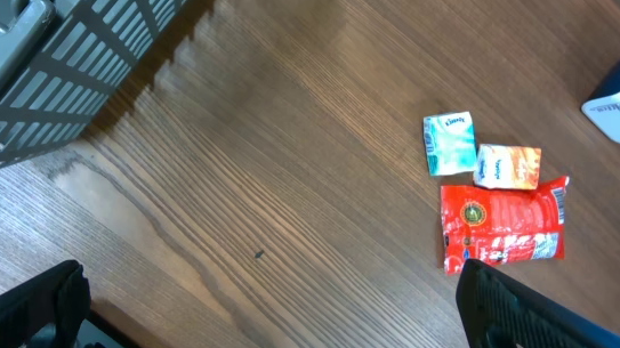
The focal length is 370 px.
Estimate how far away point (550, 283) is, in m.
0.49
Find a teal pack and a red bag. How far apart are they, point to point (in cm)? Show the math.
Teal pack: at (449, 136), depth ≈ 43.8 cm
Red bag: at (502, 224), depth ≈ 44.6 cm
Offset in the image plane ≈ 12.7 cm
Depth offset = 44.6 − 43.8 = 0.8 cm
Total distance = √(offset in the image plane² + depth offset²) = √(12.7² + 0.8²) = 12.7 cm
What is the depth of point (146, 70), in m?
0.42
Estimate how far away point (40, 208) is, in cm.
40.9
